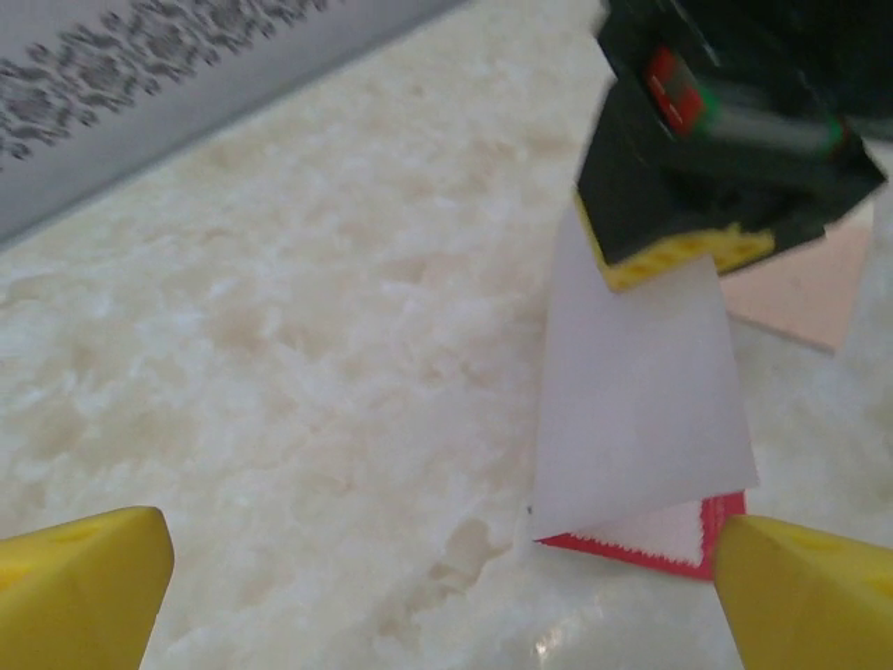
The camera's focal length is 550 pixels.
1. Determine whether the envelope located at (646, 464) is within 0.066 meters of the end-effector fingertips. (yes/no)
No.
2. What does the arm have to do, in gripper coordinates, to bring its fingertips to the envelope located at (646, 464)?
Right: 0.067 meters, then down: 0.042 meters, then forward: 0.073 meters.
